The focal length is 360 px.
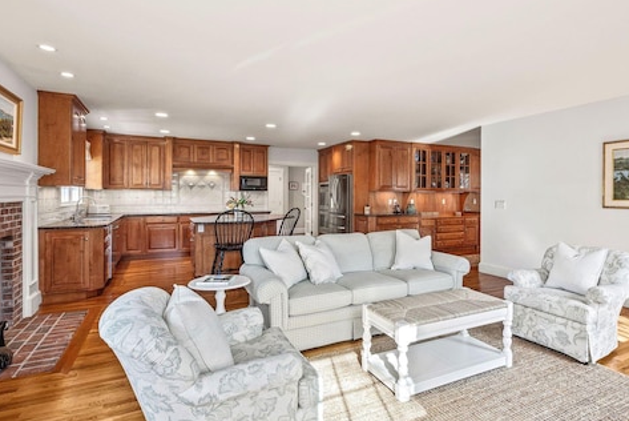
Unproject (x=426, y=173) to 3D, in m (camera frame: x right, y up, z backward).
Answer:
(2.44, 0.79, -7.72)

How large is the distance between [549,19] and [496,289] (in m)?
3.48

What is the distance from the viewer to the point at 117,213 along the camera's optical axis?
23.7ft

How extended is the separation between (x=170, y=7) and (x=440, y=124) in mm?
4461

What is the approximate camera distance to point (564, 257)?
10.6 feet

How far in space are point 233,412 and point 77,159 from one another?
4.28 meters

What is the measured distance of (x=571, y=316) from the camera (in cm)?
274

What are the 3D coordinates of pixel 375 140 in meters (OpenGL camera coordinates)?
(1.26, 1.41, -7.23)

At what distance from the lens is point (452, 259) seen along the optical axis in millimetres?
3787

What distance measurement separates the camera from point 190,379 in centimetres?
147

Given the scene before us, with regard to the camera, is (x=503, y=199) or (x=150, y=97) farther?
(x=503, y=199)

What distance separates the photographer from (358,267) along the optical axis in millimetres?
3793

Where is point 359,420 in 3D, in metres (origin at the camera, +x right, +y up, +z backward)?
(0.27, -1.21, -2.11)

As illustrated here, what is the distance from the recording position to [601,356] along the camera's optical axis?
276 cm

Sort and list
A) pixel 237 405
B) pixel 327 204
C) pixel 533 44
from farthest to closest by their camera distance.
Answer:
pixel 327 204 → pixel 533 44 → pixel 237 405

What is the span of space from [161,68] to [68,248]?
96.9 inches

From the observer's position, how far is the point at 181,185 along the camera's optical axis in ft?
26.1

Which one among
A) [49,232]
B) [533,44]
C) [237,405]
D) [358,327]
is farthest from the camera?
[49,232]

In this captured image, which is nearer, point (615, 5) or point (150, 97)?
point (615, 5)

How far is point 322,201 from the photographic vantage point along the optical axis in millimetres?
8897

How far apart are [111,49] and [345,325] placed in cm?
297

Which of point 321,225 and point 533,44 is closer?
point 533,44

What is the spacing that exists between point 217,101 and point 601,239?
4.98m
